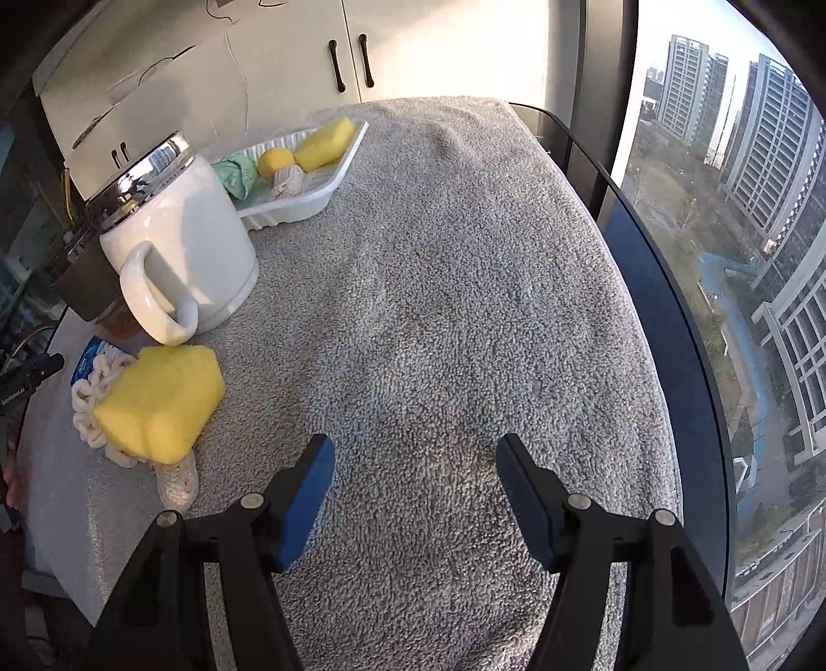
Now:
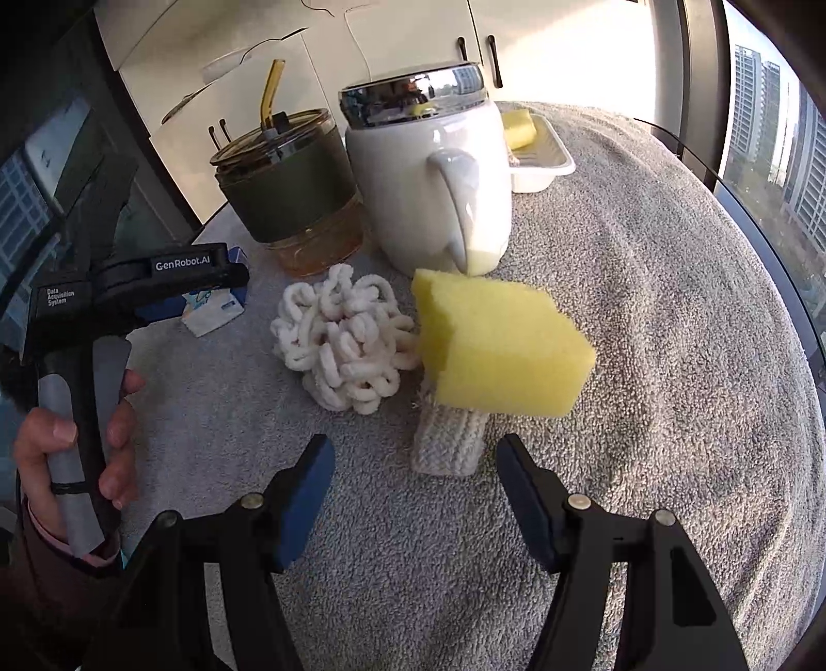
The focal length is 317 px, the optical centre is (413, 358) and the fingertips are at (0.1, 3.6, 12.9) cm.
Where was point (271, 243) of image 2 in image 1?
[94, 321]
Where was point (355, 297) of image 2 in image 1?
[109, 383]
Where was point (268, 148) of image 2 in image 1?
[69, 249]
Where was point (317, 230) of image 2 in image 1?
[119, 304]
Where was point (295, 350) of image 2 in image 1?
[91, 433]
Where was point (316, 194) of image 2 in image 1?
[110, 276]
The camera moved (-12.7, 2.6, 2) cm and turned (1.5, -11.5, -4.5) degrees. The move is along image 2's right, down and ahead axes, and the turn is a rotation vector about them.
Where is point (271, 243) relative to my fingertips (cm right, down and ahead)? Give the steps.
Match in image 1: (94, 321)
Lens distortion: too large to triangulate
Estimated depth: about 17.9 cm
Right of the camera: about -9.1 cm
Down from the camera: about -7.3 cm
Offset = (right, down, depth) - fingertips = (-9.1, -7.3, 17.9) - (0.1, 3.6, 12.9) = (-9.2, -10.9, 5.0) cm
Would the fingertips close on that exact spot? no
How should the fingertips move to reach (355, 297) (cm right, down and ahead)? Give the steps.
Match in image 1: (109, 383)
Lens distortion: too large to triangulate
Estimated depth: about 14.1 cm
Right of the camera = (x - centre x) * depth / focal length = (355 - 413) * 14.1 / 317 = -2.6 cm
Down from the camera = (y - centre y) * depth / focal length = (297 - 358) * 14.1 / 317 = -2.7 cm
Offset = (right, down, depth) - fingertips = (-2.6, -2.7, 14.1) - (0.1, 3.6, 12.9) = (-2.7, -6.3, 1.2) cm
Would the fingertips close on that exact spot? no
